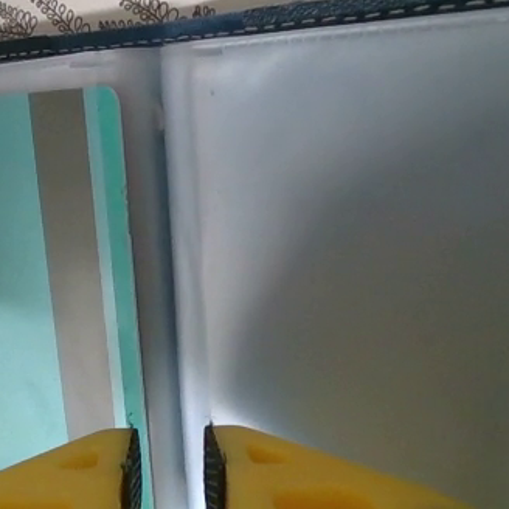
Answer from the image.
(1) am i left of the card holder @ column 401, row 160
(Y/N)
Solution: Y
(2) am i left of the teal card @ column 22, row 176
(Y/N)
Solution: N
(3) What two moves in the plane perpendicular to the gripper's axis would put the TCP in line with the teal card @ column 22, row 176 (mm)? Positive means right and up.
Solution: (-28, 32)
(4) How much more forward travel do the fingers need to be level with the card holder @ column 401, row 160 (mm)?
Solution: 6
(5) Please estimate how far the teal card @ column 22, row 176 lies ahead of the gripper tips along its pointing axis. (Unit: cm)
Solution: 3.7
